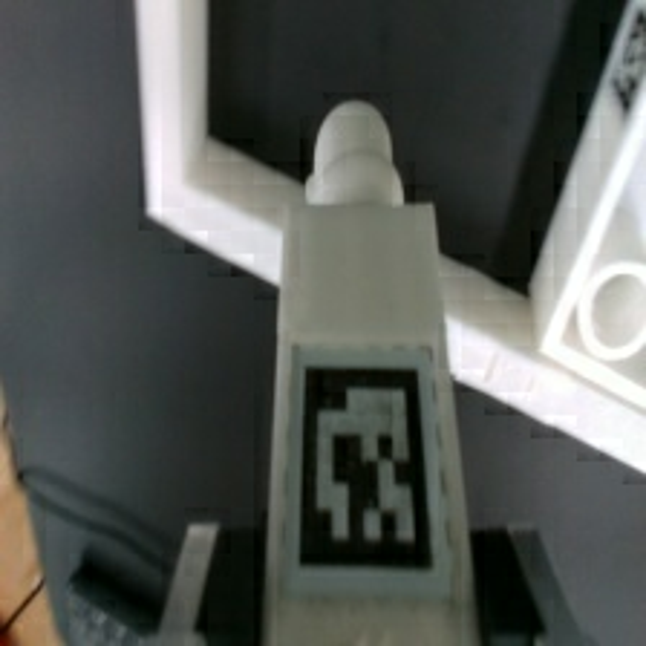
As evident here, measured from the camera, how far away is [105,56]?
260 mm

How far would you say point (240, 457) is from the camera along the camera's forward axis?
14.48 inches

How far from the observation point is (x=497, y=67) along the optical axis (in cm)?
21.2

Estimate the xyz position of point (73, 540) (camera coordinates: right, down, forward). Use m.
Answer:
(-0.265, 0.131, 0.478)

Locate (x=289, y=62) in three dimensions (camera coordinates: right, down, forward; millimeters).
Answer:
(-19, -74, 233)

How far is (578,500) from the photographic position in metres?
0.302

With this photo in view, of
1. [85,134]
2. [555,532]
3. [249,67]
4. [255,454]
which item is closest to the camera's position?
[249,67]

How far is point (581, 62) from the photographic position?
0.667ft

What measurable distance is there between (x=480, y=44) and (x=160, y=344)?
24.7cm

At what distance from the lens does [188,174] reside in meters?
0.245

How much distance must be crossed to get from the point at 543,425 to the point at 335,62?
18.0 cm

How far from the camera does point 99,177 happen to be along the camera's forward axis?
0.293 m

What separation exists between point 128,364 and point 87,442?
8.8 cm

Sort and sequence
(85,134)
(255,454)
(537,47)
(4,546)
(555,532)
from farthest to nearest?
(4,546) → (255,454) → (555,532) → (85,134) → (537,47)

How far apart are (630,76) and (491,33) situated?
0.058 meters

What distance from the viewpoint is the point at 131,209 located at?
29.7cm

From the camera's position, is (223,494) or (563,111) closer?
(563,111)

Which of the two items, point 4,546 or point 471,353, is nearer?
point 471,353

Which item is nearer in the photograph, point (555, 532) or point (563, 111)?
point (563, 111)

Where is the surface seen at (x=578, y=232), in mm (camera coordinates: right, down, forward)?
(116, -22, 212)

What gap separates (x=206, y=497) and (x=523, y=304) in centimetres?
27.6

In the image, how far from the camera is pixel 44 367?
0.379 metres

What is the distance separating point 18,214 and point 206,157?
0.164 metres
